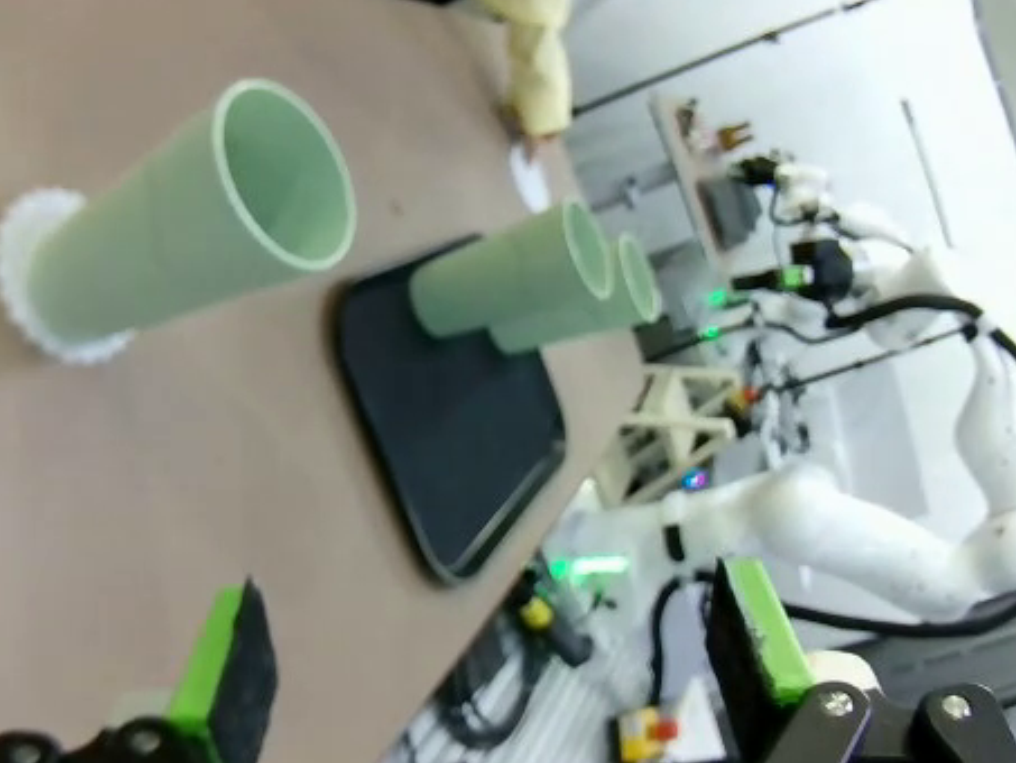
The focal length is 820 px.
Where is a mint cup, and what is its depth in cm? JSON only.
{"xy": [238, 207], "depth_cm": 31.1}
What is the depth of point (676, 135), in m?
2.302
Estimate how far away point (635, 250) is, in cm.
78.8
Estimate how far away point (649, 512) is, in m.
1.116
